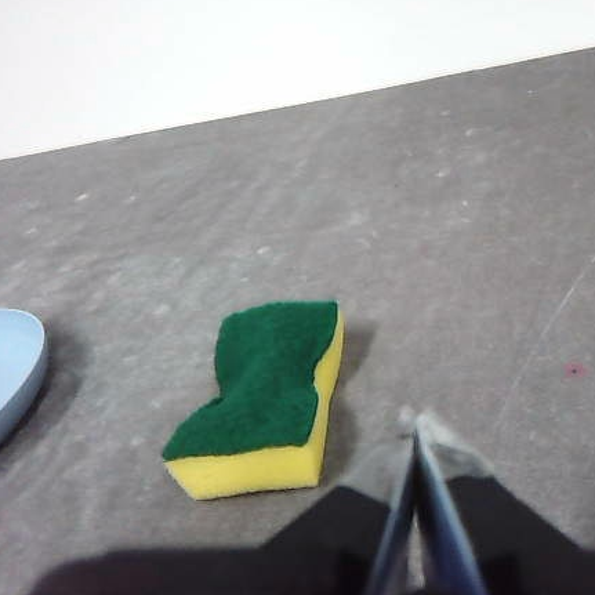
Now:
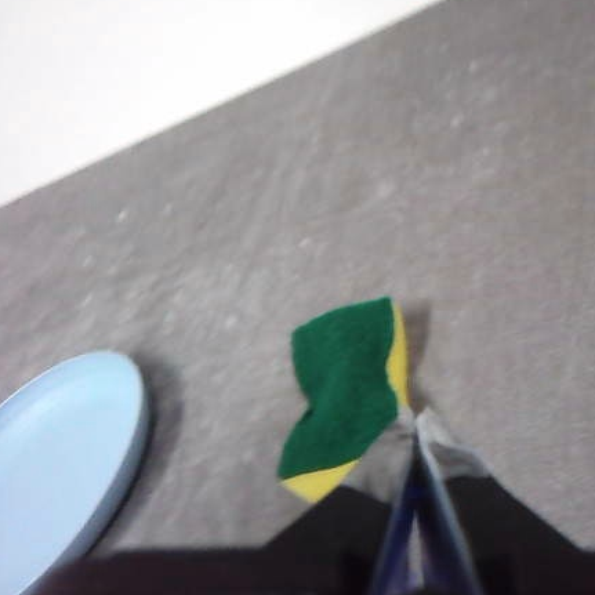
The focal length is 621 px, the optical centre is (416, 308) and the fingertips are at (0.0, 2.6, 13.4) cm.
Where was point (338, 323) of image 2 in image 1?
[276, 316]
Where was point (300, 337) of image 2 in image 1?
[230, 324]
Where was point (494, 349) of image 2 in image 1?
[432, 378]
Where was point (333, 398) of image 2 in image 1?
[249, 386]
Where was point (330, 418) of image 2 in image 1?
[239, 406]
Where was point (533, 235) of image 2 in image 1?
[495, 282]
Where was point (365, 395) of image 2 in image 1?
[285, 388]
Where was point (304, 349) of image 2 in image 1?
[231, 336]
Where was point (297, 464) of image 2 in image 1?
[188, 446]
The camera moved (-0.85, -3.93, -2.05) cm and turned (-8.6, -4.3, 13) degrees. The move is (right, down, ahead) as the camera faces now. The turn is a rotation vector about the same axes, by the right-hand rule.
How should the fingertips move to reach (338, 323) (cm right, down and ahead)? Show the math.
Same point in image 1: (276, 316)
Lens distortion: small
With the camera's turn undone = (276, 316) rotated by (8.6, 4.3, -13) degrees = (318, 250)
Disparity in y = 250 - 323 = -73 px
Pixels from centre = 250 - 308 = -58 px
Depth = (focal length · move down - pixels from centre · move ahead) / disparity = (621 · (-3.93) - (-58) · (-2.05)) / (-73) = (-2440.53 - 118.9) / (-73) = -2559.43 / (-73) = 35.1 cm
Right of the camera = (x - centre x) · depth / focal length = (338 - 416) · 35.1 / 621 = -4.4 cm
Down from the camera = (y - centre y) · depth / focal length = (323 - 308) · 35.1 / 621 = 0.8 cm
Offset = (right, down, depth) - fingertips = (-4.4, 0.8, 35.1) - (0.0, 2.6, 13.4) = (-4.4, -1.8, 21.7) cm
Between the fingers? no
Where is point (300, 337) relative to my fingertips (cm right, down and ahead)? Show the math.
Same point in image 1: (230, 324)
Lens distortion: small
With the camera's turn undone = (230, 324) rotated by (8.6, 4.3, -13) degrees = (277, 267)
Disparity in y = 267 - 337 = -70 px
Pixels from centre = 267 - 308 = -41 px
Depth = (focal length · move down - pixels from centre · move ahead) / disparity = (621 · (-3.93) - (-41) · (-2.05)) / (-70) = (-2440.53 - 84.05) / (-70) = -2524.58 / (-70) = 36.1 cm
Right of the camera = (x - centre x) · depth / focal length = (300 - 416) · 36.1 / 621 = -6.7 cm
Down from the camera = (y - centre y) · depth / focal length = (337 - 308) · 36.1 / 621 = 1.7 cm
Offset = (right, down, depth) - fingertips = (-6.7, 1.7, 36.1) - (0.0, 2.6, 13.4) = (-6.7, -0.9, 22.7) cm
Between the fingers? no
